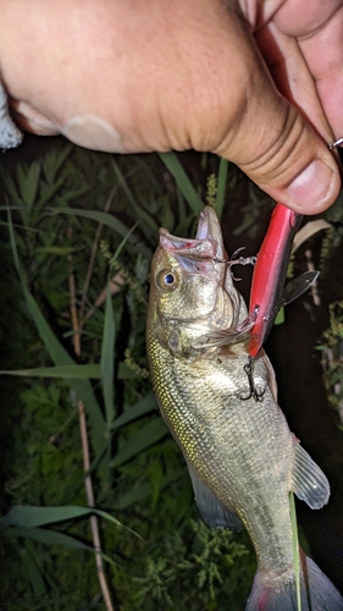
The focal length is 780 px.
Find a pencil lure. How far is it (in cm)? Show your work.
Pixel: (275, 275)
Edge pixels: (255, 356), (288, 208)
Apparent span = sqrt((288 - 255)**2 + (356 - 208)**2) = 152 px
True span ~ 6.6 cm
Distance from the camera = focal length * true span / apparent span = 780 * 6.6 / 152 = 33.9 cm
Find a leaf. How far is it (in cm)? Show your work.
Pixel: (64, 361)
Edge pixels: (10, 216), (103, 475)
Apparent span = sqrt((103 - 10)**2 + (475 - 216)**2) = 275 px
True span ~ 18.8 cm
Distance from the camera = focal length * true span / apparent span = 780 * 18.8 / 275 = 53.3 cm
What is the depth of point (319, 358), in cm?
54.6
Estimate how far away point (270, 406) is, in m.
0.37
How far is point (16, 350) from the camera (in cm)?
57.6
